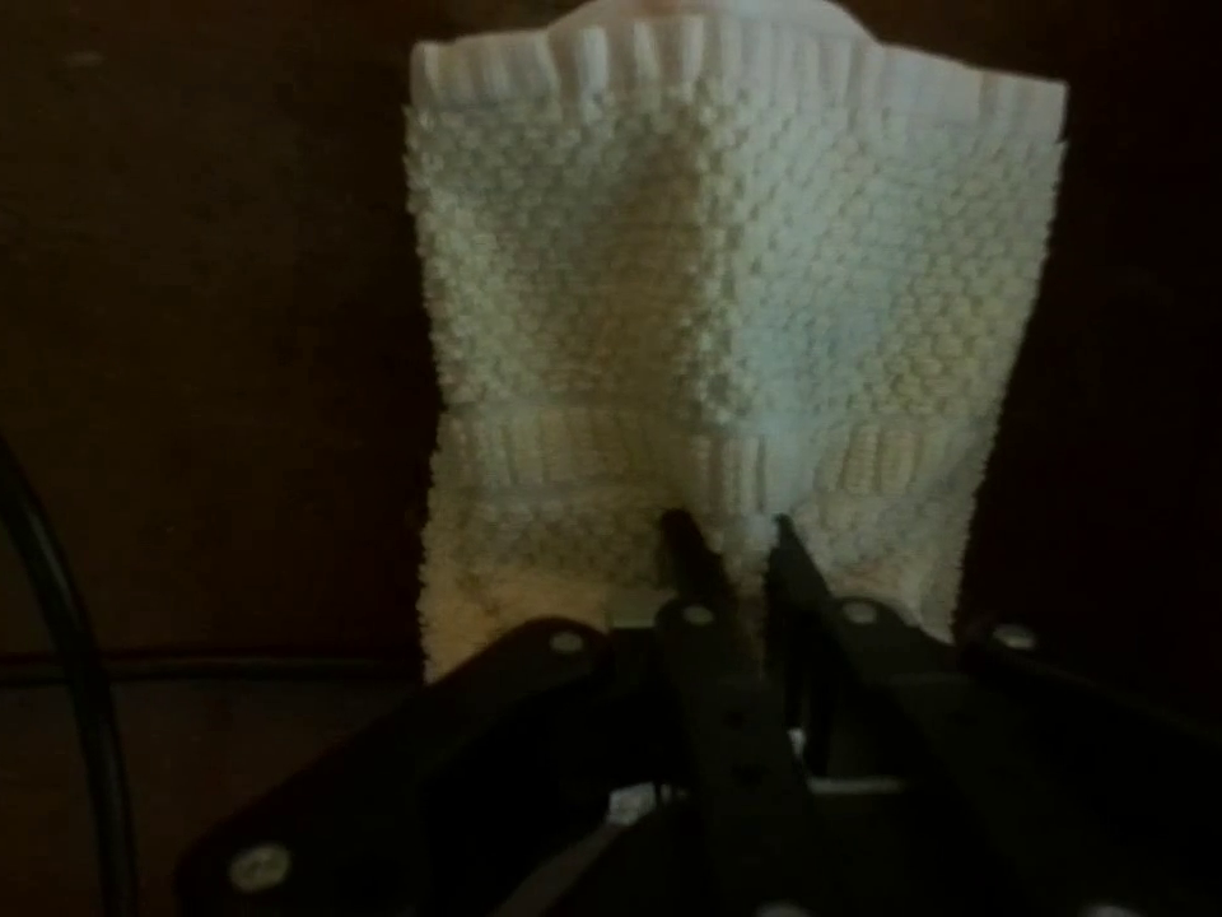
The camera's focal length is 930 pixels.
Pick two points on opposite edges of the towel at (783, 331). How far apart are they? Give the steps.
Physical span: about 10.4 cm
Opposite edges: (433, 342), (1026, 325)
Apparent span = sqrt((1026 - 433)^2 + (342 - 325)^2) = 593 px
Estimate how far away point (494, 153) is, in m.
0.15
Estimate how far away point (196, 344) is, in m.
0.17
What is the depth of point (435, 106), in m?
0.15
